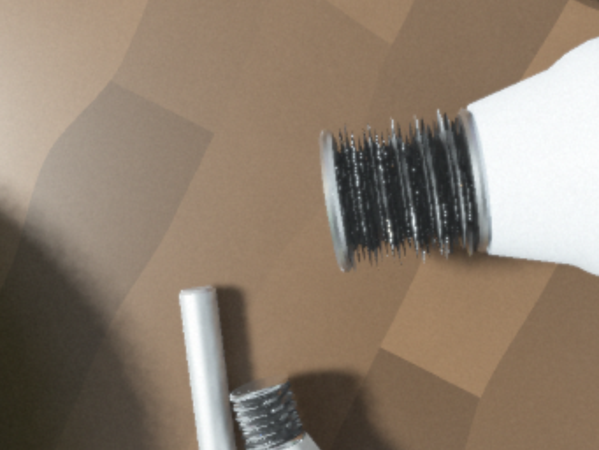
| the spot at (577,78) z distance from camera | 12.6 cm. |
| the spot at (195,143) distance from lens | 16.6 cm. |
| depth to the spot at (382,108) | 16.2 cm. |
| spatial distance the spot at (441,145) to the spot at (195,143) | 5.4 cm. |
